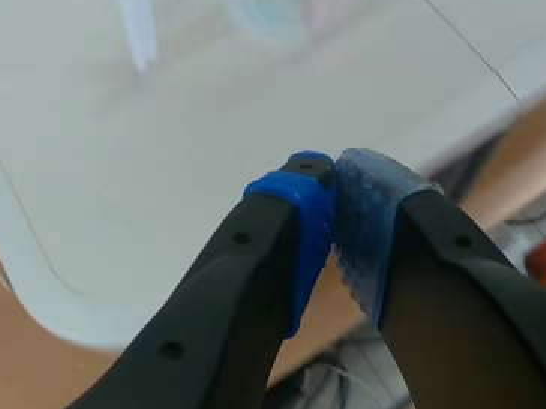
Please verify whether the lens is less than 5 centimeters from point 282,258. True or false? False.
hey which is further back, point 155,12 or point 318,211 point 155,12
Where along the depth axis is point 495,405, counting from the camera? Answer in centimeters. 7.6
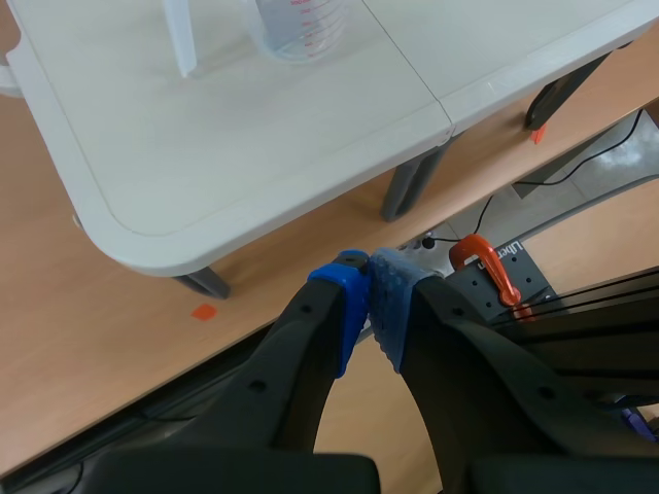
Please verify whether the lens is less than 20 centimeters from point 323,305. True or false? True.
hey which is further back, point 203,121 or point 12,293 point 12,293
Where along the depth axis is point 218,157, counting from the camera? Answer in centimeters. 29.3
